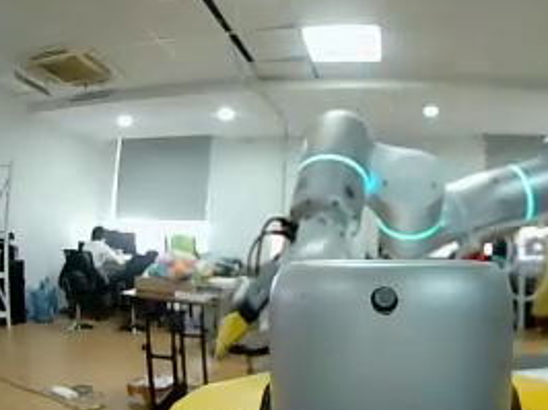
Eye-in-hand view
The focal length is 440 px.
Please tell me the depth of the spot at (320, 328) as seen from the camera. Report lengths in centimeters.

7.8 cm

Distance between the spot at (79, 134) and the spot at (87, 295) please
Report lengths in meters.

2.100 m

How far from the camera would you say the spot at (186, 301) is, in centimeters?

207.8 cm

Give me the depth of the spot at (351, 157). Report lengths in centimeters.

57.7 cm

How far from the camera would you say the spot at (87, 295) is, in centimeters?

478.0 cm

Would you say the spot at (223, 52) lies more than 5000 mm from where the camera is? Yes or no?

No

